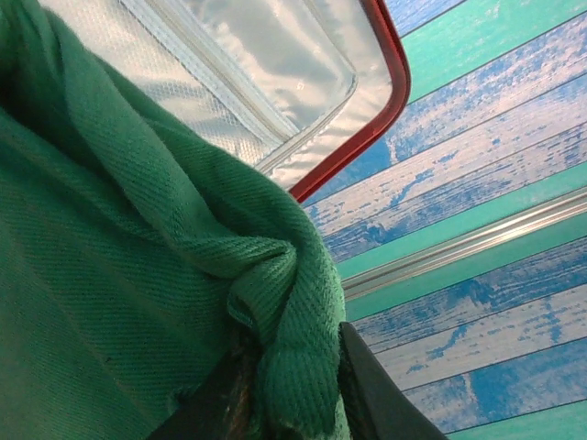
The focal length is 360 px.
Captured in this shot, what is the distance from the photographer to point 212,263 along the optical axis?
93 millimetres

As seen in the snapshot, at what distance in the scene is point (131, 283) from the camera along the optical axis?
0.103 metres

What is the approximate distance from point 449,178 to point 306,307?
607 mm

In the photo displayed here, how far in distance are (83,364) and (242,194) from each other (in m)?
0.082

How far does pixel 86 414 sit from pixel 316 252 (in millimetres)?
106

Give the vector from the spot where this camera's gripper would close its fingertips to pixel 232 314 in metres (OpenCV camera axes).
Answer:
(-0.017, -0.009, -0.004)

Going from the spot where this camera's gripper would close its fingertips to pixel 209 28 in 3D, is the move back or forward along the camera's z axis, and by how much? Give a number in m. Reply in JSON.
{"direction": "forward", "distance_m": 0.188}

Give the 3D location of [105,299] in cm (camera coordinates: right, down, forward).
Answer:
(-5.9, 2.4, 11.0)

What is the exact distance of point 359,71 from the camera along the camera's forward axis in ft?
1.147

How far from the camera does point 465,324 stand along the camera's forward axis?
67.5 centimetres

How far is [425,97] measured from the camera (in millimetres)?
501

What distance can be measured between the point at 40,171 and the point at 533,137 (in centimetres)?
66.7

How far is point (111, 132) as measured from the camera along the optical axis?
10.0 cm

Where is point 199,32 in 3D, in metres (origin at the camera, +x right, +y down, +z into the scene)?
(-0.076, -0.150, 0.283)

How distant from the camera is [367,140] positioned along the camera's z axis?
15.17 inches

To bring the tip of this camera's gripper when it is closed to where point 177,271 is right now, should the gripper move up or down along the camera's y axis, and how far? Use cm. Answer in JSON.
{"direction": "up", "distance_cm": 1.9}

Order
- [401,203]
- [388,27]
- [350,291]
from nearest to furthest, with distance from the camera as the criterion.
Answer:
[388,27], [401,203], [350,291]

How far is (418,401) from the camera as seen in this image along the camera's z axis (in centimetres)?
64.2

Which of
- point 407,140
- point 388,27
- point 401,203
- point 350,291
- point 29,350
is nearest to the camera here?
point 29,350

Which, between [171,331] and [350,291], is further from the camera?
[350,291]

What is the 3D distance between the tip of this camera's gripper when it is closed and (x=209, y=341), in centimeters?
2.6

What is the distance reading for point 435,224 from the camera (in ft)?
2.315

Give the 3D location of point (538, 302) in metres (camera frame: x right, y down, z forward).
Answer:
(0.436, 0.148, 0.634)

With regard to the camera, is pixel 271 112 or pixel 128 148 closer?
pixel 128 148

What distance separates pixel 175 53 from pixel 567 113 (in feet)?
1.910

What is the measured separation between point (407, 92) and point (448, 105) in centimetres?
18.6

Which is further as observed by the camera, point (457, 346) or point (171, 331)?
point (457, 346)
